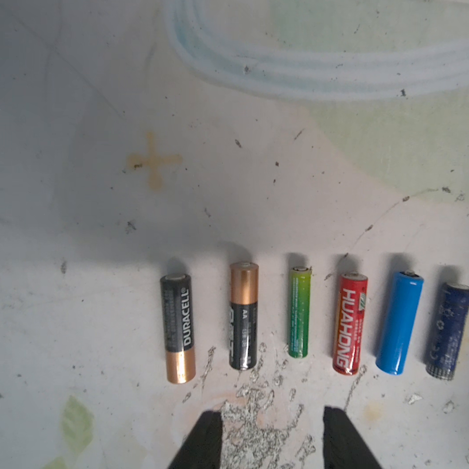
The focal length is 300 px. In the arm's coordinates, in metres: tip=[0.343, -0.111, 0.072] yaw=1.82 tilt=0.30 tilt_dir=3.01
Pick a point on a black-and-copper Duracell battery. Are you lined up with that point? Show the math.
Black-and-copper Duracell battery: pixel (176, 291)
Going straight down, the gripper lands at: (261, 332)
Offset right in the image ≈ -0.038 m
Offset up in the image ≈ 0.022 m
Image right, in the arm's axes = (cos(yaw), sin(yaw)) = (cos(1.82), sin(1.82)) = (-0.247, 0.969)
Image up, in the arm's axes = (-sin(yaw), cos(yaw)) = (-0.969, -0.247)
Move = offset right × image right + offset up × image up = -0.038 × (-0.247, 0.969) + 0.022 × (-0.969, -0.247) = (-0.012, -0.042) m
Goal = tip + move = (0.343, -0.111) + (-0.012, -0.042) = (0.331, -0.153) m
Length of the move = √((-0.012)² + (-0.042)²) = 0.044 m
Lined up (within 0.02 m)? 0.044 ≥ 0.02, so no
